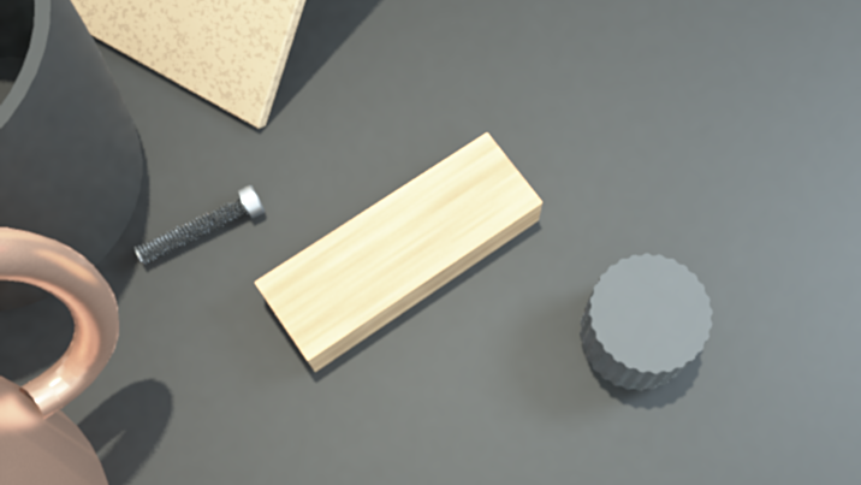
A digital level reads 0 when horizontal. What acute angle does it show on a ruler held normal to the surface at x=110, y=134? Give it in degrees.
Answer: 3°
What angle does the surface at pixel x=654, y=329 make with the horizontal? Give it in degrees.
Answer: 0°
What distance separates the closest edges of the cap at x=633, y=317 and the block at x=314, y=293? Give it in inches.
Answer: 1.1 inches
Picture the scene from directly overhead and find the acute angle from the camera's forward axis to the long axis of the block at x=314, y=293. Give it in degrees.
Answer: 60°
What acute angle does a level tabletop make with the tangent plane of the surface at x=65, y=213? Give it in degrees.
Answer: 87°
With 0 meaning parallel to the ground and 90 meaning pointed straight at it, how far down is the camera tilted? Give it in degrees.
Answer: 70°
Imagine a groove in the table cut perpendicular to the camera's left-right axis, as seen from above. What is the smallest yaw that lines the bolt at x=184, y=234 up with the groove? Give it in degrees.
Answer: 66°
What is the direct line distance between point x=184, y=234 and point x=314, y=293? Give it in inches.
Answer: 1.8 inches
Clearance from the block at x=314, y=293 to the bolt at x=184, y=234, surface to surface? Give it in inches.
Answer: 0.8 inches
